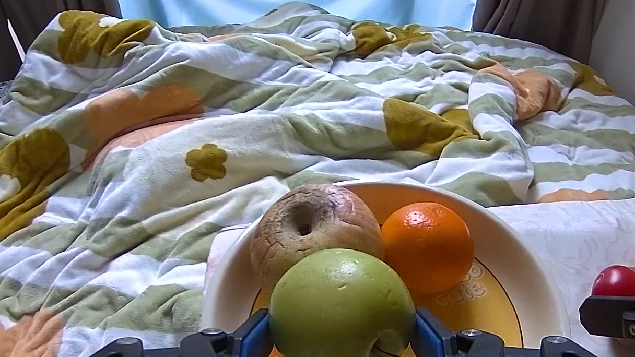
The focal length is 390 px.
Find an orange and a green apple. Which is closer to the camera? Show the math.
Orange: pixel (427, 248), depth ≈ 20.5 cm
Green apple: pixel (342, 318), depth ≈ 11.6 cm
Depths: 11.6 < 20.5
Answer: green apple
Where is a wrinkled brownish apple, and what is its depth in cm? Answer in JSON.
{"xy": [313, 230], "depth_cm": 18.7}
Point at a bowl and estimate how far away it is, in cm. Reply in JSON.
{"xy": [541, 276], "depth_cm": 20.6}
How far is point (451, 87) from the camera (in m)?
0.768
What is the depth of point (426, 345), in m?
0.114
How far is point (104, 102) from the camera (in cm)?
59.2
